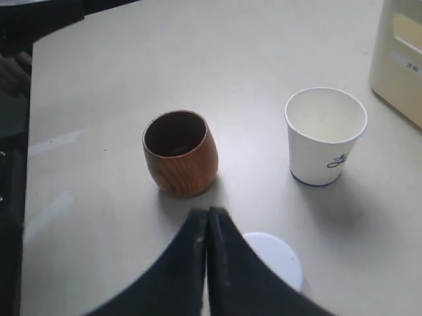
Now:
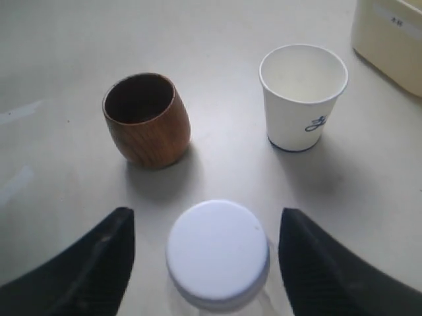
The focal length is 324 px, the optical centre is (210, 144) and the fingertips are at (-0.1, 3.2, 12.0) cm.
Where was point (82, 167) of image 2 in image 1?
[118, 193]
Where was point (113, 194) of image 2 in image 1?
[147, 220]
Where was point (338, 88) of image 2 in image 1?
[358, 130]
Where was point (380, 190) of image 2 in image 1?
[399, 227]
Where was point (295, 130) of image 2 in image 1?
[318, 166]
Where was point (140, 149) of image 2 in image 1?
[174, 179]
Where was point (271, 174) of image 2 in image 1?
[294, 207]
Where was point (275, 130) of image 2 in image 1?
[298, 166]
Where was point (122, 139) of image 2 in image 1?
[158, 170]
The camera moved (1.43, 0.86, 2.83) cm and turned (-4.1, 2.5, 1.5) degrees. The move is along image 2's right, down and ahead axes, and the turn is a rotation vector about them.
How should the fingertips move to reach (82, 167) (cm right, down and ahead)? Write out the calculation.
Match in image 1: (118, 193)
Lens distortion: small
Corrected for the turn = (118, 193) rotated by (4.1, -2.5, -1.5) degrees = (104, 173)
Parallax in x = 104 - 82 = 22 px
Pixels from centre = 104 - 210 = -106 px
Depth = (focal length · move right - pixels from centre · move ahead) / parallax = (324 · 1.43 - (-106) · 2.83) / 22 = (463.32 - (-299.98)) / 22 = 763.3 / 22 = 34.7 cm
Right of the camera ≈ -13.5 cm
Down from the camera ≈ 2.5 cm
Offset = (right, down, depth) - fingertips = (-13.5, 2.5, 34.7) - (-0.1, 3.2, 12.0) = (-13.4, -0.7, 22.7) cm
Between the fingers? no
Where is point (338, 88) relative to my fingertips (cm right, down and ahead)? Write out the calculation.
Match in image 1: (358, 130)
Lens distortion: small
Corrected for the turn = (358, 130) rotated by (4.1, -2.5, -1.5) degrees = (341, 103)
Parallax in y = 103 - 88 = 15 px
Pixels from centre = 103 - 144 = -41 px
Depth = (focal length · move down - pixels from centre · move ahead) / parallax = (324 · 0.86 - (-41) · 2.83) / 15 = (278.64 - (-116.03)) / 15 = 394.67 / 15 = 26.3 cm
Right of the camera = (x - centre x) · depth / focal length = (338 - 210) · 26.3 / 324 = 10.4 cm
Down from the camera = (y - centre y) · depth / focal length = (88 - 144) · 26.3 / 324 = -4.5 cm
Offset = (right, down, depth) - fingertips = (10.4, -4.5, 26.3) - (-0.1, 3.2, 12.0) = (10.5, -7.7, 14.3) cm
Between the fingers? no
